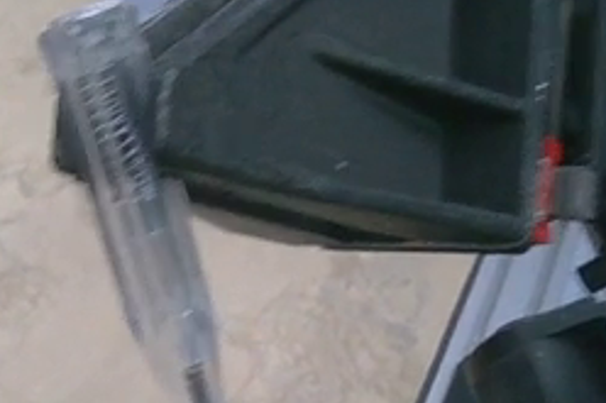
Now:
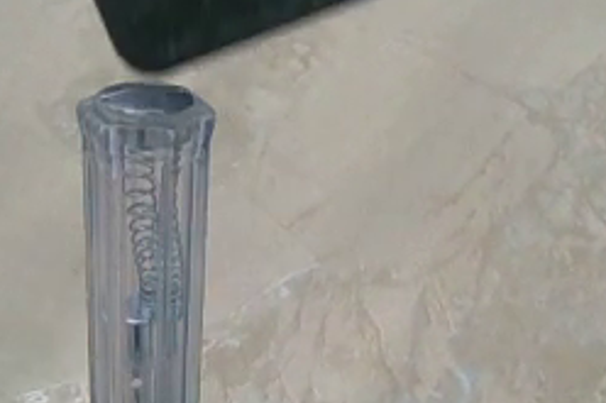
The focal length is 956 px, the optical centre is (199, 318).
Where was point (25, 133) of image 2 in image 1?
out of view
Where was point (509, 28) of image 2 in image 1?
[213, 263]
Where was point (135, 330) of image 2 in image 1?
moved
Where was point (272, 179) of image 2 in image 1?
out of view
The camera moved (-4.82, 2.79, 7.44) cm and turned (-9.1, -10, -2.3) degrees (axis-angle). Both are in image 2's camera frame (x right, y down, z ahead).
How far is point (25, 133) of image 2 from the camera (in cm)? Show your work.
Same point in image 1: out of view, so can't triangulate
Estimated depth ≈ 41.7 cm
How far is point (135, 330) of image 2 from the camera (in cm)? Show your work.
Same point in image 1: it moved, so can't triangulate
Estimated depth ≈ 10.9 cm
